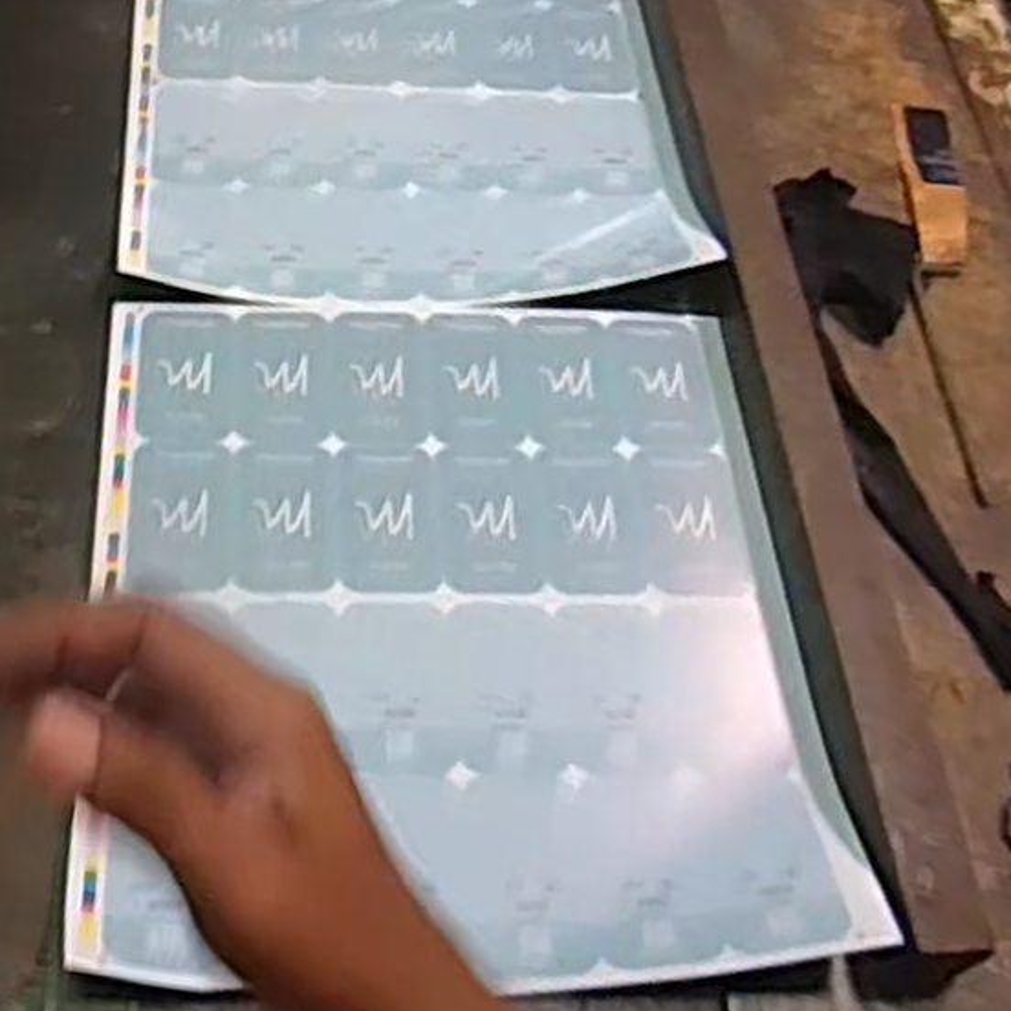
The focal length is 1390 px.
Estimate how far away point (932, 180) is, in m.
0.923
